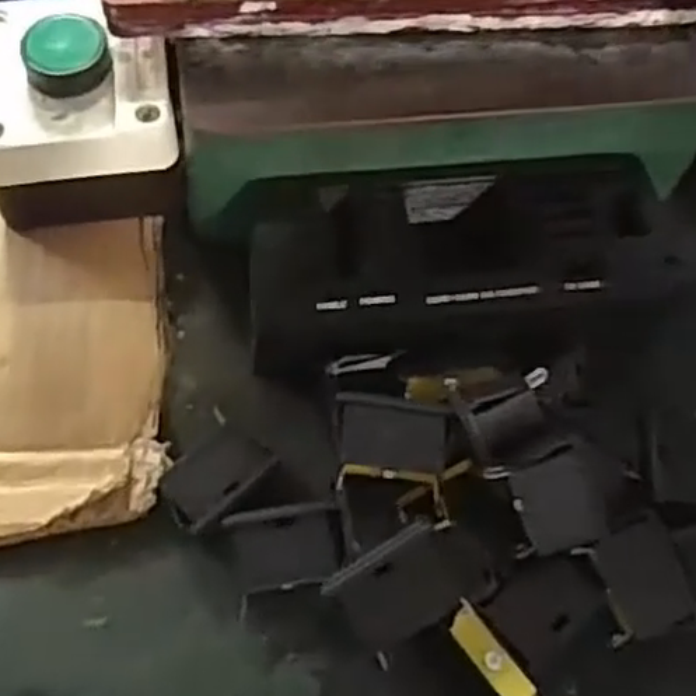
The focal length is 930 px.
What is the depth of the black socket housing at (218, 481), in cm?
29.5
